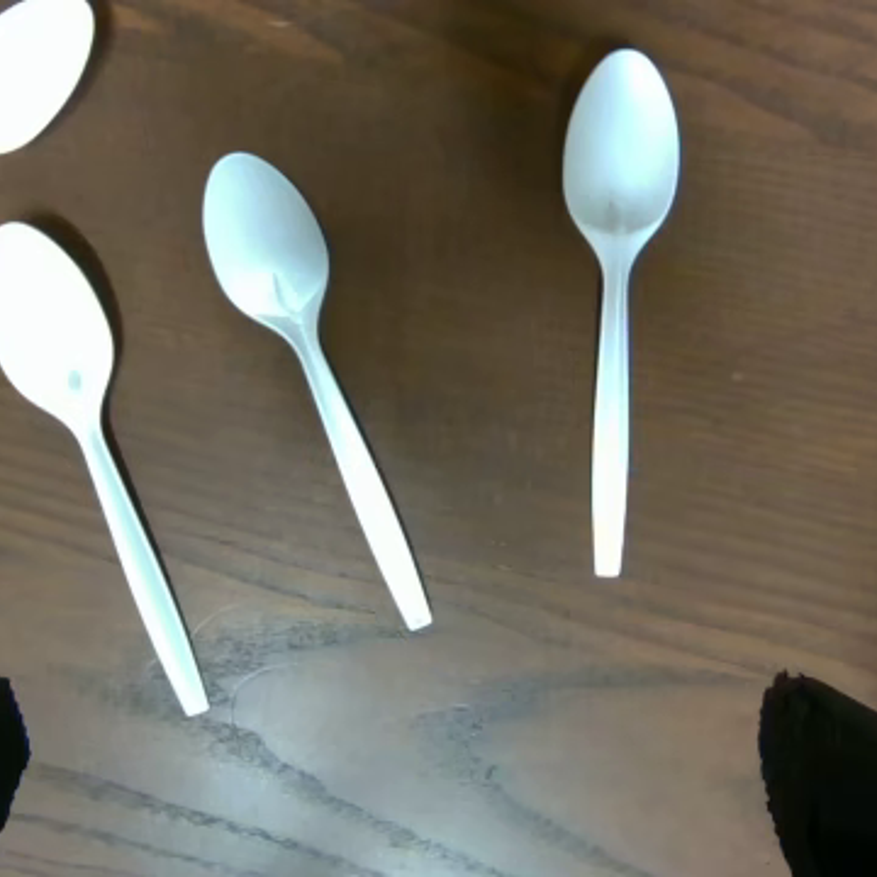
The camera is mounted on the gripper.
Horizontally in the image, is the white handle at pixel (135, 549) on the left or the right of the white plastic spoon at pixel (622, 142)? Left
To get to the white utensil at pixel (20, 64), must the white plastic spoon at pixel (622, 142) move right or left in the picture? Left
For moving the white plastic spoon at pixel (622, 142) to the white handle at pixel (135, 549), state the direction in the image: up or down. Down
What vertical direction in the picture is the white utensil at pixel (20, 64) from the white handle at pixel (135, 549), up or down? Up
